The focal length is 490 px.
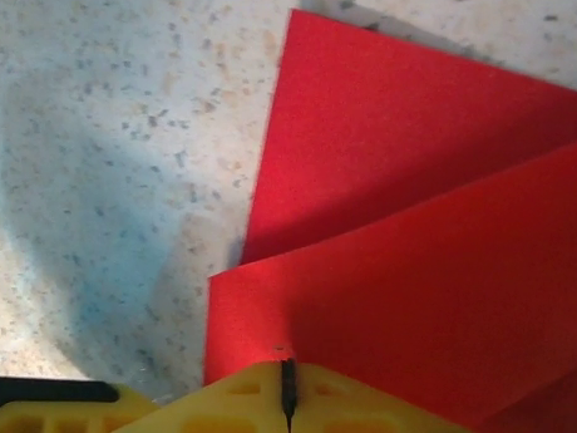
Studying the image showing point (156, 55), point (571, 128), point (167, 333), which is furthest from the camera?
point (167, 333)

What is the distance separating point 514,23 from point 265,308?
0.222ft

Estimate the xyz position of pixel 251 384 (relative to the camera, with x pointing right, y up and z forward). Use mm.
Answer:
(-6, -27, 80)

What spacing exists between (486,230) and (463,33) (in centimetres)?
2.8

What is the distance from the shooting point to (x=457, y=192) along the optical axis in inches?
2.80

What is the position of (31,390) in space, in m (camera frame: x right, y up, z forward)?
(-0.063, -0.043, 0.120)

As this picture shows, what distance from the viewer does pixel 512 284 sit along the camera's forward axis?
0.069m

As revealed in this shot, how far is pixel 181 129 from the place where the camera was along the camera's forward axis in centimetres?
11.2

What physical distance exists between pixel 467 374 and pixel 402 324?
0.012 m

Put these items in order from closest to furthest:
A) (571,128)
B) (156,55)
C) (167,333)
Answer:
1. (571,128)
2. (156,55)
3. (167,333)

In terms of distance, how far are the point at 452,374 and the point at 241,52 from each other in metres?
0.069

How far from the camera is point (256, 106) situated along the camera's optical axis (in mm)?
96

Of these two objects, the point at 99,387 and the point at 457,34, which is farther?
the point at 99,387

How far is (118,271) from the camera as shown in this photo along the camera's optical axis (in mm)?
145

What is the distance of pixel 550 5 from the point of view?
6.2cm

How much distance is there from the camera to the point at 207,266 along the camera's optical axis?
11.8 cm

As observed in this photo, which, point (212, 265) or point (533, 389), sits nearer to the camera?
point (533, 389)

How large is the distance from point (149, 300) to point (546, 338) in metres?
0.103

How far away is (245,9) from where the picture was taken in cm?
9.2

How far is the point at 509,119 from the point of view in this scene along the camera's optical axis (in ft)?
0.219

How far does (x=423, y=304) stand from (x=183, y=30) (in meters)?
0.074

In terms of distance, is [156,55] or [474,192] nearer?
[474,192]

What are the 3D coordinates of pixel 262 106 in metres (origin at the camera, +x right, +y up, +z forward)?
(-0.005, 0.022, 0.095)
